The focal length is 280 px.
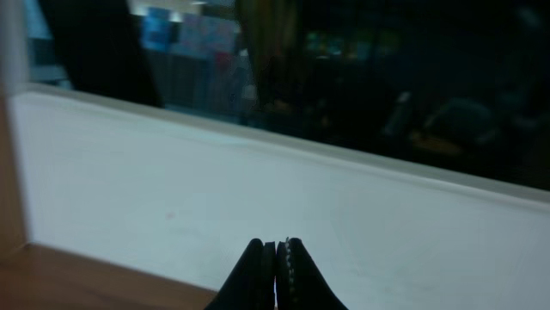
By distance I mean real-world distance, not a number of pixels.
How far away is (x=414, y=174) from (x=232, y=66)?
0.393 m

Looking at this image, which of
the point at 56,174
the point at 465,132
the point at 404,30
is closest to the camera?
the point at 404,30

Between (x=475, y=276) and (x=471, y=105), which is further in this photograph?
(x=475, y=276)

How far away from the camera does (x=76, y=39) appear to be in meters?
0.555

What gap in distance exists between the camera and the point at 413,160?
0.545 m

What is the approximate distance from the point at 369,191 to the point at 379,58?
24.4 centimetres

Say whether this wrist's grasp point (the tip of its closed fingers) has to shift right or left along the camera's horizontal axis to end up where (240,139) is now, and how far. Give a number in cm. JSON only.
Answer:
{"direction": "left", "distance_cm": 6.7}

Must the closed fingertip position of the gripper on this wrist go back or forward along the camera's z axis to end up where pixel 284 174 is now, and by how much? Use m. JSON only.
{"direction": "forward", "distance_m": 0.432}

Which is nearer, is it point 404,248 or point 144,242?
point 404,248

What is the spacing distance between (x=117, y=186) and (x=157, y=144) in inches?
5.64

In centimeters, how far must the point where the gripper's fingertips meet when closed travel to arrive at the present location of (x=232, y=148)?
44.0

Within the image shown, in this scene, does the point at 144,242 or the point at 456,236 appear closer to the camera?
the point at 456,236

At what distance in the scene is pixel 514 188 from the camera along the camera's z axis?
1.657ft

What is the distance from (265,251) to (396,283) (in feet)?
1.943

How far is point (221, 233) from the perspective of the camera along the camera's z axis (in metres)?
0.587

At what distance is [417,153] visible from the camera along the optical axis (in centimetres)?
54.1

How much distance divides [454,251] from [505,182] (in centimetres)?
16.0

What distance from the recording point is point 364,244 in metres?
0.550

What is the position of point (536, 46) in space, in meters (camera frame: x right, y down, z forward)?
(0.434, -0.181, 0.463)

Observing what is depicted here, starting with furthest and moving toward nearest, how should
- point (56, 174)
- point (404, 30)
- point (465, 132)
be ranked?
point (56, 174) > point (465, 132) > point (404, 30)

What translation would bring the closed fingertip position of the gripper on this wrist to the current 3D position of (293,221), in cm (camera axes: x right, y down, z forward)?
(3.4, 9.8, 46.0)

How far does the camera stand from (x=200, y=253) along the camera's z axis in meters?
0.609

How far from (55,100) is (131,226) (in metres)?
0.297

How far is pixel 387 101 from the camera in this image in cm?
52.6

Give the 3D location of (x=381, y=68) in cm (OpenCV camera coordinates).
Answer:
(19.1, -15.9, 51.0)

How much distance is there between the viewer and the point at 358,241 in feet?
1.801

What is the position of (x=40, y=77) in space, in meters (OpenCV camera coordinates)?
(-0.496, -0.164, 0.581)
